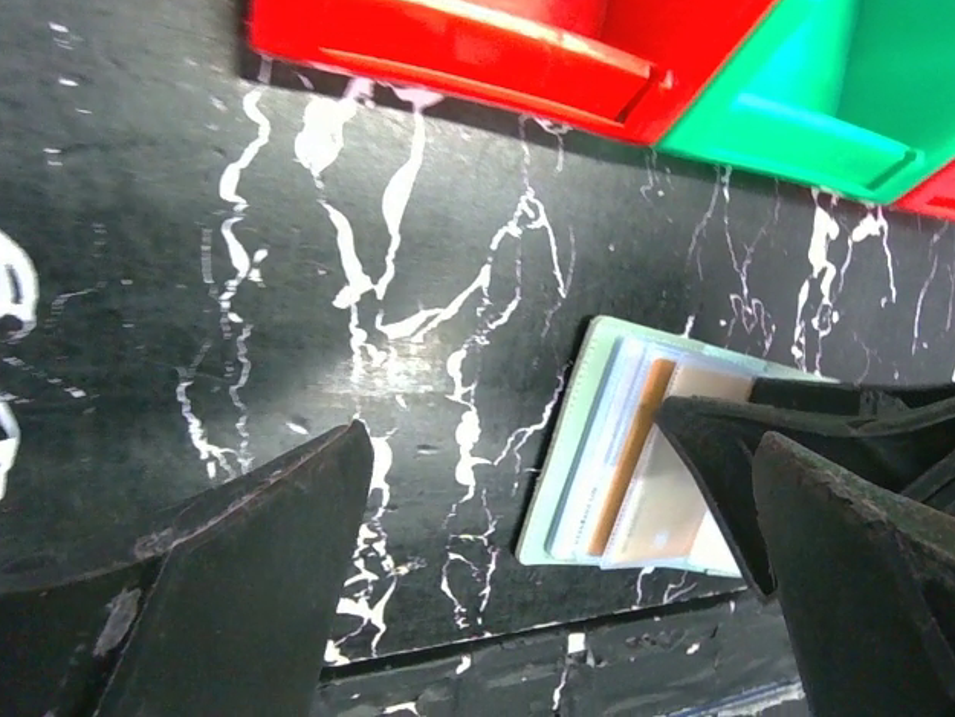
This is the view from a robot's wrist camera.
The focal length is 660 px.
**Work out how far left or right the green bin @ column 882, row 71 is from the claw. In mm, please. Return JSON. Positive means left.**
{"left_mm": -130}

**How far forward until the jaws are level with the green bin? In mm, please. Return JSON.**
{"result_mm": 177}

